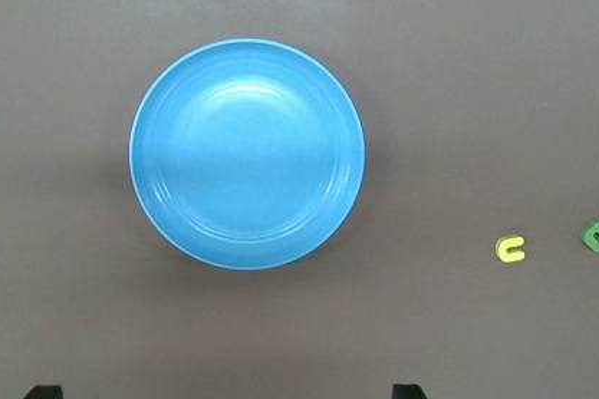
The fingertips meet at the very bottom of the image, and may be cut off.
> Are the gripper and the blue plate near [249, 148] aligned to within 4 centimetres?
[A] No
[B] Yes
A
> Would the blue plate remain out ahead of the end effector after it moves 70 centimetres forward?
[A] Yes
[B] No
B
